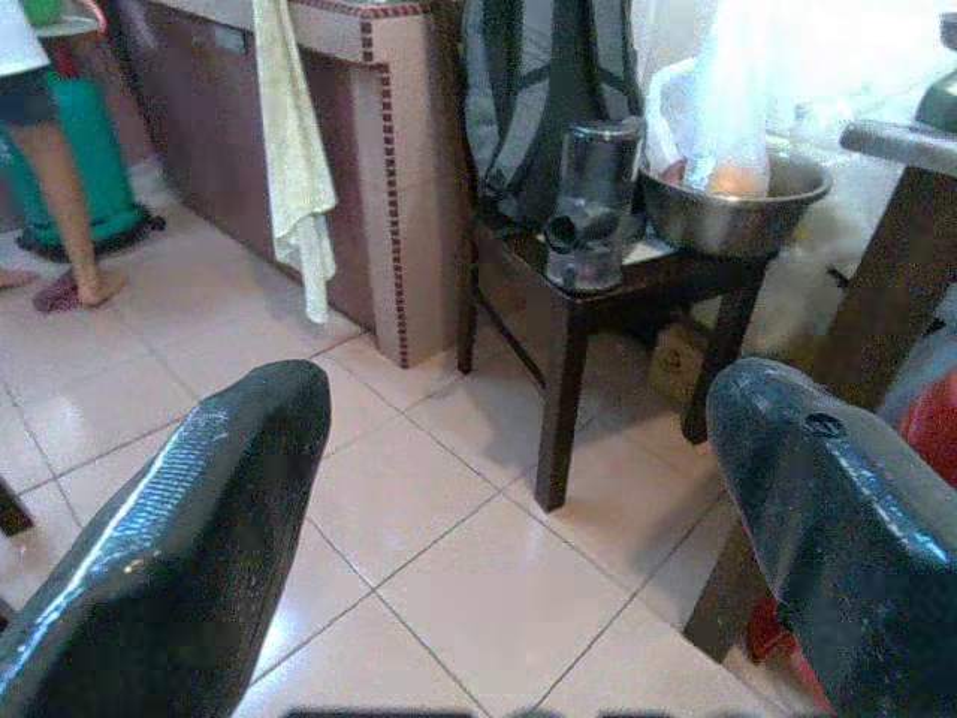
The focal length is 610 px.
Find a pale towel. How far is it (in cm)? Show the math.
Location: (293, 150)
Edge pixels: (266, 164), (327, 157)
Size in the image = sqrt((327 - 266)^2 + (164 - 157)^2) = 61 px
Actual size: about 10.7 cm
Depth = focal length * actual size / size in the image = 610 * 10.7 / 61 = 107.0 cm
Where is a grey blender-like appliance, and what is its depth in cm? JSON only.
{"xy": [591, 225], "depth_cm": 73.7}
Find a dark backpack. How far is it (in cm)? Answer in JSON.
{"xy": [545, 91], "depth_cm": 87.0}
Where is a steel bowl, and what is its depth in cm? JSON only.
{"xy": [734, 204], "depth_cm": 82.1}
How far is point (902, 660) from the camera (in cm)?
6.0
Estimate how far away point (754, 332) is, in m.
1.085
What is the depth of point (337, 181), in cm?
113.9
